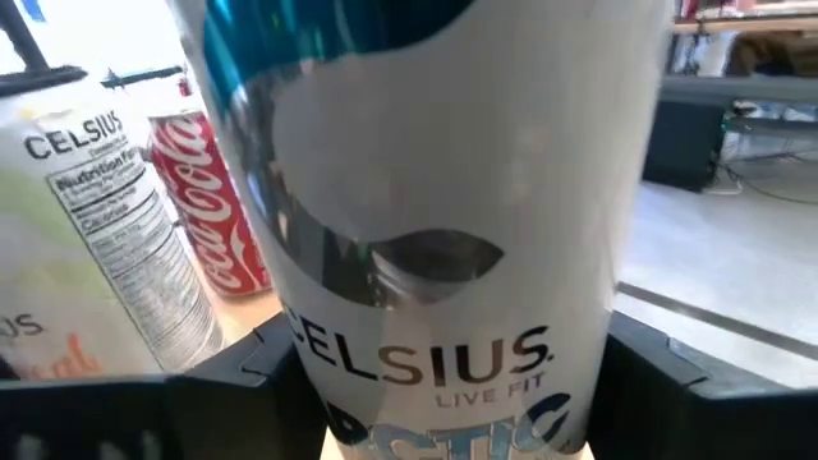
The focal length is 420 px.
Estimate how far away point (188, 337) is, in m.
0.144
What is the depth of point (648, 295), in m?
1.698
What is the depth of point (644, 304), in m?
1.659
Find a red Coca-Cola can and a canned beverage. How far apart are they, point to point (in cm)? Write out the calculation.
Red Coca-Cola can: pixel (185, 157), depth ≈ 22.1 cm
Canned beverage: pixel (432, 123), depth ≈ 4.2 cm
Difference in the image plane ≈ 12.8 cm
Depth difference = 22.1 - 4.2 = 17.9 cm
Distance = √(difference in the image plane² + depth difference²) = √(12.8² + 17.9²) = 22.0 cm
